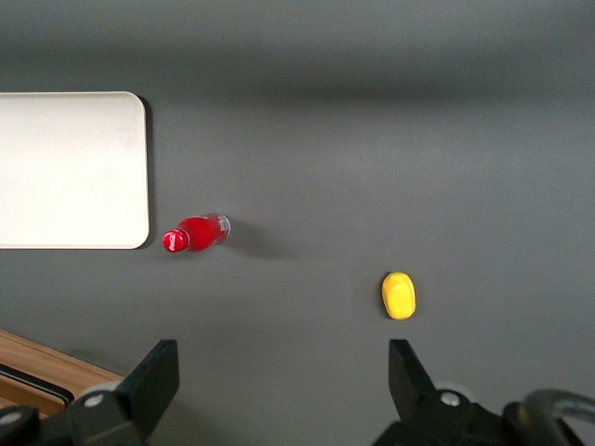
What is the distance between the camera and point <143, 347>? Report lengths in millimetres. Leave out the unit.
636
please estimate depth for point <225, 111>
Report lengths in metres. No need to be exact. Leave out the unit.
0.60
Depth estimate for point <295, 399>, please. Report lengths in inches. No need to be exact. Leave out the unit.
25
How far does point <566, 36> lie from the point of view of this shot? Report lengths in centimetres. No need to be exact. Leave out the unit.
58
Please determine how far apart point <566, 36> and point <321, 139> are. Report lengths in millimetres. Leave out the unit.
434
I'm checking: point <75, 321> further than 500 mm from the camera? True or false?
true
